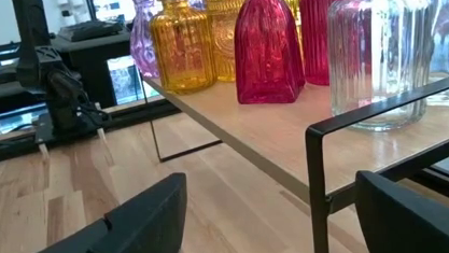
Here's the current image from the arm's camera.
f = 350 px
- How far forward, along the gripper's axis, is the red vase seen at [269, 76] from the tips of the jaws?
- Roughly 19.4cm.
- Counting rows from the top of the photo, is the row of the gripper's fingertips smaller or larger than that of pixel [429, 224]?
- Smaller.
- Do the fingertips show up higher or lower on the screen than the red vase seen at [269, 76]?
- Lower.
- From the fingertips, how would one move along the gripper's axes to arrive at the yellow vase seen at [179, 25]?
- 7.0cm to the left; 2.9cm up; 25.9cm forward.
